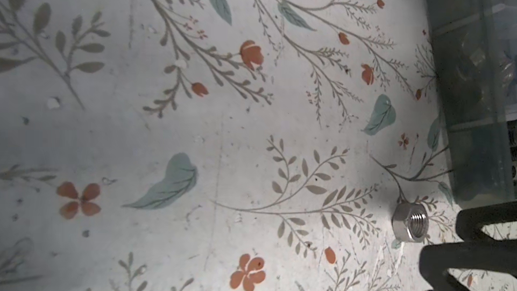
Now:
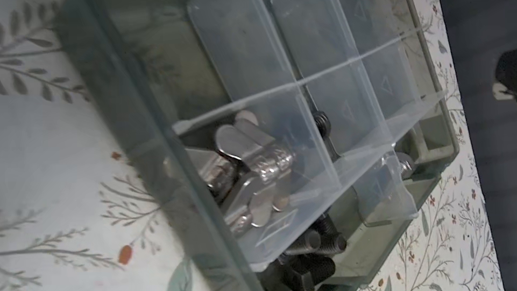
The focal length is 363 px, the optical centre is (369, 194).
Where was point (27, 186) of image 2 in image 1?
[393, 27]
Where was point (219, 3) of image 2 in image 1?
out of view
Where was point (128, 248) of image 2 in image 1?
[419, 91]
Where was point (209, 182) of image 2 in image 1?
[475, 64]
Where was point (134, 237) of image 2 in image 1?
[422, 86]
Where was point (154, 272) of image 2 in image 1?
[426, 114]
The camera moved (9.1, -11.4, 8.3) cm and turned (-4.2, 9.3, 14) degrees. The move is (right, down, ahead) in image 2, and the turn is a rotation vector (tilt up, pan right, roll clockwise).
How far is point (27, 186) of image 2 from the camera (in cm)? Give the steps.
In image 1: (393, 27)
Lens distortion: small, but non-square pixels can throw off triangulation
Depth by eye ≈ 14.8 cm
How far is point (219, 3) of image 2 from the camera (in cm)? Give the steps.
In image 1: out of view, so can't triangulate
Depth by eye ≈ 20.1 cm
